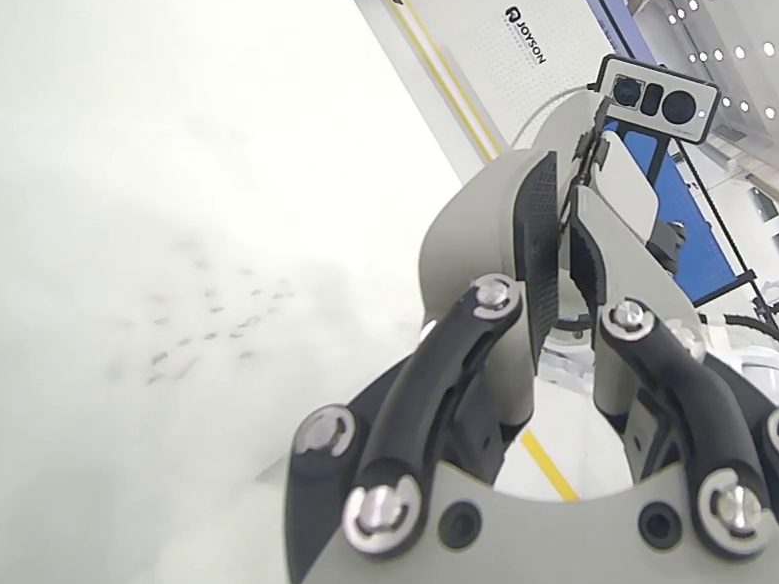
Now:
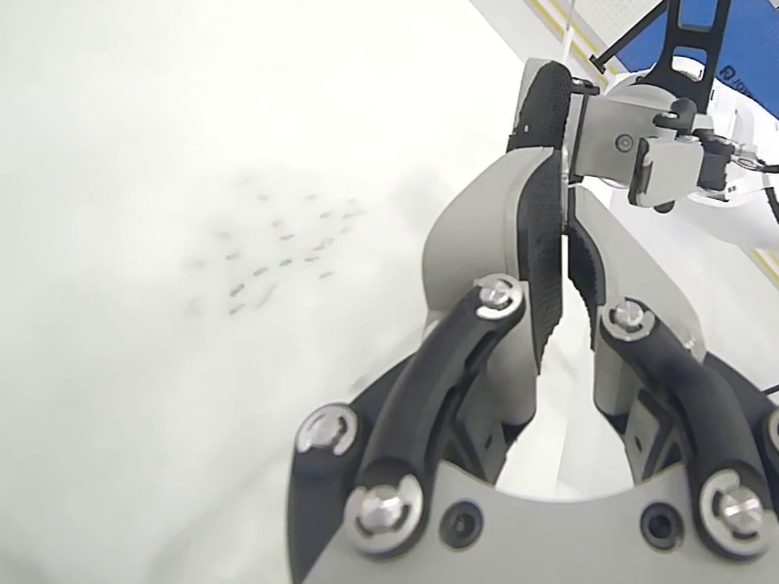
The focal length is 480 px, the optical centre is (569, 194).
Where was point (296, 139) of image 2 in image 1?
[242, 211]
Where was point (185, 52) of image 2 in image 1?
[156, 109]
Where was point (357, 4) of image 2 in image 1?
[318, 92]
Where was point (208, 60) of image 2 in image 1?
[175, 120]
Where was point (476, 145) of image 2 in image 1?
[403, 243]
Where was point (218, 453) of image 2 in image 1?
[113, 533]
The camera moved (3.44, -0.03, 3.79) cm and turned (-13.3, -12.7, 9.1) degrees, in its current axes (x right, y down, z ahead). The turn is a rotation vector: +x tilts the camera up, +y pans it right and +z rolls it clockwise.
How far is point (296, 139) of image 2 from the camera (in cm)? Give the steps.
In image 1: (242, 211)
Lens distortion: too large to triangulate
Estimated depth ≈ 30.9 cm
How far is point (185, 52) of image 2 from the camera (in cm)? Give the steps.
In image 1: (156, 109)
Lens distortion: too large to triangulate
Estimated depth ≈ 27.9 cm
